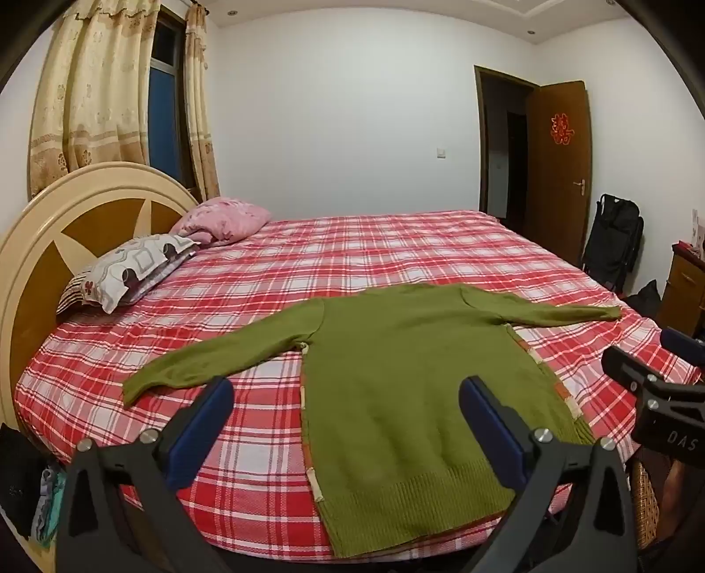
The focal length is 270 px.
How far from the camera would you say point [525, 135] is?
Approximately 296.9 centimeters
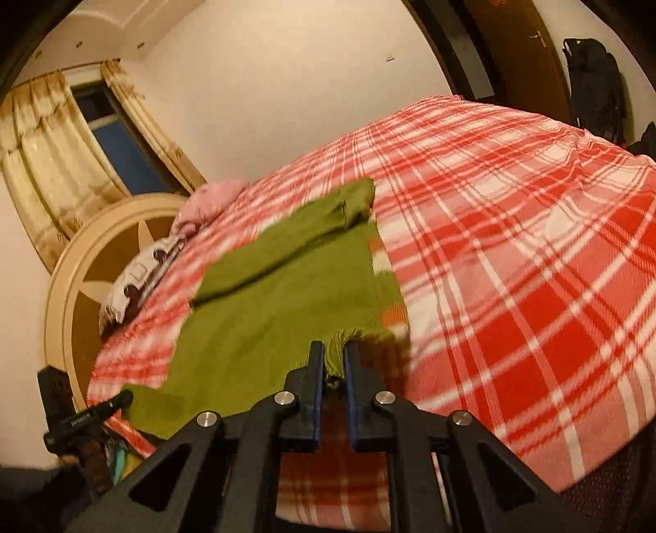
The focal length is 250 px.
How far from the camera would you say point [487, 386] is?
Approximately 12.9 centimeters
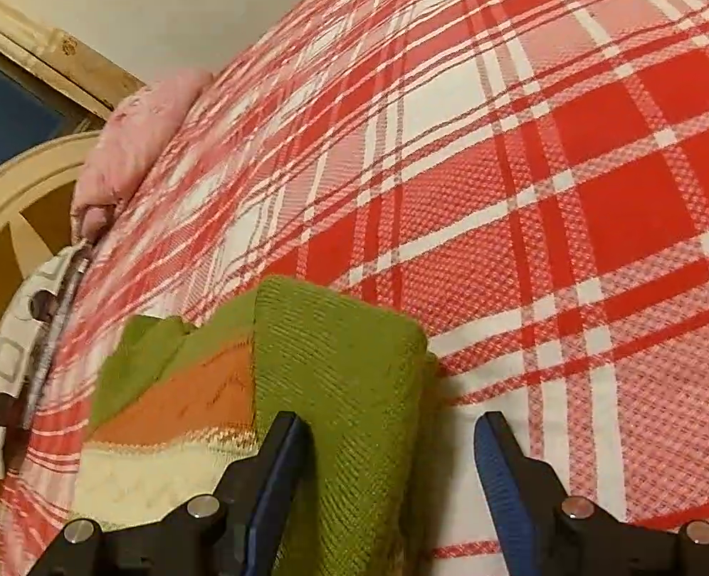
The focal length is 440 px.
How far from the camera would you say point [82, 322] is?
Approximately 67.8 centimeters
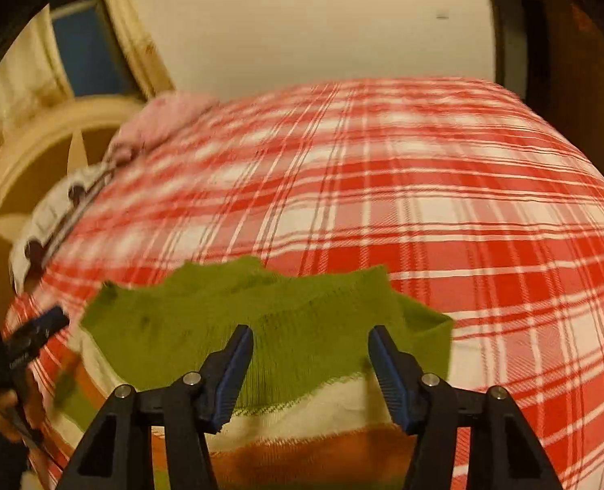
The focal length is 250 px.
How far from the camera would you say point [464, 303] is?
Approximately 17.1 centimeters
